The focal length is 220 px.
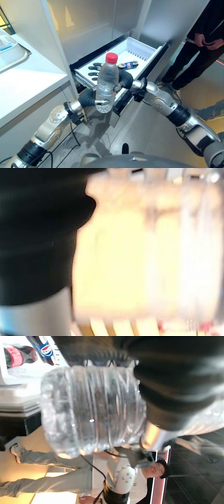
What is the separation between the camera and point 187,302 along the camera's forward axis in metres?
0.100

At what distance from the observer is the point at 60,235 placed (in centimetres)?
6.3

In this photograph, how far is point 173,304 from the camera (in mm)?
102

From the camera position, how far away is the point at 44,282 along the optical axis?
2.70 inches

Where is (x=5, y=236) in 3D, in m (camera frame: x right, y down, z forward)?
(-0.027, -0.004, 0.057)

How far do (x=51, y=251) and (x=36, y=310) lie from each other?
0.89 inches

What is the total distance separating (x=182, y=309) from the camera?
0.102 meters

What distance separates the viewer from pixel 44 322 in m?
0.076

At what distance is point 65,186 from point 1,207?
1.6 cm

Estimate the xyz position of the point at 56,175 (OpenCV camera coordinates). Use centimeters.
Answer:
(-1.3, -1.8, 5.4)

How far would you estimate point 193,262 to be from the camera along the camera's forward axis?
0.318ft

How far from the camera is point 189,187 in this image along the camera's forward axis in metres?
0.103

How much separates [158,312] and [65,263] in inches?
2.34

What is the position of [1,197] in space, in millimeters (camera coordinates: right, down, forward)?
(-25, -12, 52)

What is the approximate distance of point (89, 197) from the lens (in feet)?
0.219
